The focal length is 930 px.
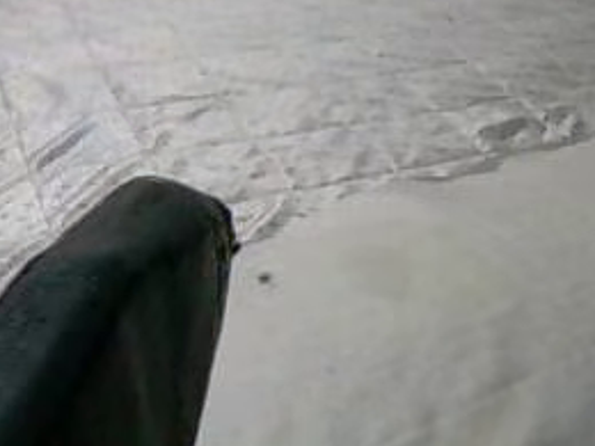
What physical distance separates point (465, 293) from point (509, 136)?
0.47 metres

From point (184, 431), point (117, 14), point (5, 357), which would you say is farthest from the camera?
point (117, 14)

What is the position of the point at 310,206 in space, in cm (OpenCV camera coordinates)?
(1.1, -1.3, 76.2)

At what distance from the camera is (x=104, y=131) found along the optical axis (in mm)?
867

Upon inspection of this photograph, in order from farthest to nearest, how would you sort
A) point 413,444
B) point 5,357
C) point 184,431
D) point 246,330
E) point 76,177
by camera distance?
1. point 76,177
2. point 246,330
3. point 413,444
4. point 184,431
5. point 5,357

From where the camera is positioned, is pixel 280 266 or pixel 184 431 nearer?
pixel 184 431

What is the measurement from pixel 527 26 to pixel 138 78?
0.43 metres

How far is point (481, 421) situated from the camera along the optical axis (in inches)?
13.99

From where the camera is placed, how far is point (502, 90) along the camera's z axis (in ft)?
3.01

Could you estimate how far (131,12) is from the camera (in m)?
1.09

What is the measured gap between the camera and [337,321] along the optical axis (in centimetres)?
40.3

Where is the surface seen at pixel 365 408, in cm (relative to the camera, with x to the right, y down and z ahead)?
(2.6, 7.1, 36.3)

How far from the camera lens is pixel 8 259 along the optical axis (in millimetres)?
718

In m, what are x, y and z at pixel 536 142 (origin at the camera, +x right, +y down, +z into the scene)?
(0.218, -0.073, 0.833)

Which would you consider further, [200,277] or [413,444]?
[413,444]

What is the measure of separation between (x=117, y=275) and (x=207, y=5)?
1057mm

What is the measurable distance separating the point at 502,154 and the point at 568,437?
1.627 feet

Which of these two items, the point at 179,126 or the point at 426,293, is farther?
the point at 179,126

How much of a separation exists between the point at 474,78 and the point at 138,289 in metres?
0.89

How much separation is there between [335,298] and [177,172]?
0.41 m

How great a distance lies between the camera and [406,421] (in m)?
0.36

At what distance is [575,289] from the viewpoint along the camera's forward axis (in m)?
0.41

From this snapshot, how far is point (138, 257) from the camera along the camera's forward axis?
0.267 ft
